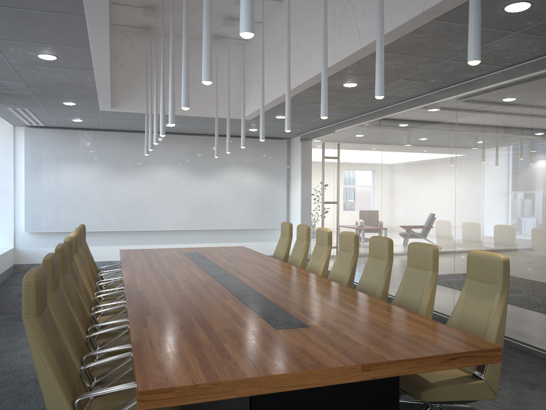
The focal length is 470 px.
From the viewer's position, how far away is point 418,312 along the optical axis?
15.1 feet

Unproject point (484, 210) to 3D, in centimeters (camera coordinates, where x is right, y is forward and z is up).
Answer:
(284, 636, -7)

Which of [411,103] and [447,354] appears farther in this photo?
[411,103]

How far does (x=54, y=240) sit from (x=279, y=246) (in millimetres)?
6190

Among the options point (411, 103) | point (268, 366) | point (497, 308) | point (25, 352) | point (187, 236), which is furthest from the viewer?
point (187, 236)

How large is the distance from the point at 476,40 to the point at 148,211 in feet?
34.3

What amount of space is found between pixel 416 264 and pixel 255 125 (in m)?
6.83

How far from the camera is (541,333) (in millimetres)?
5515

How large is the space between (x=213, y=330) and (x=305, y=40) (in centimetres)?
463

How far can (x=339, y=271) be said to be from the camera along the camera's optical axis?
6.32 metres

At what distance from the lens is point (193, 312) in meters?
3.96

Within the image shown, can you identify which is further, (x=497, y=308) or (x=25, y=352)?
(x=25, y=352)

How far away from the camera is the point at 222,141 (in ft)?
41.6

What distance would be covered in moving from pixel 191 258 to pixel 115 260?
548cm

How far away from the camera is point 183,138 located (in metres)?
12.3

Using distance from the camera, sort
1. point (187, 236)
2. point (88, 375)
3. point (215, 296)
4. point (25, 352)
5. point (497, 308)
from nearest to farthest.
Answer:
point (88, 375) < point (497, 308) < point (215, 296) < point (25, 352) < point (187, 236)

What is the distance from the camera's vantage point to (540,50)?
17.2ft

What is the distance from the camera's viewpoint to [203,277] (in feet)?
18.5

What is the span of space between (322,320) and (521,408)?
209cm

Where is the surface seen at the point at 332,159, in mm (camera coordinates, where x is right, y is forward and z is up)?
(1353, 10765, 1026)

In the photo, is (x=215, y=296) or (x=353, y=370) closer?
(x=353, y=370)

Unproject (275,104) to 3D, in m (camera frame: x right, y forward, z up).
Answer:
(0.04, 8.38, 1.77)

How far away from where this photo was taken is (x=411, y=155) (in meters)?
7.92
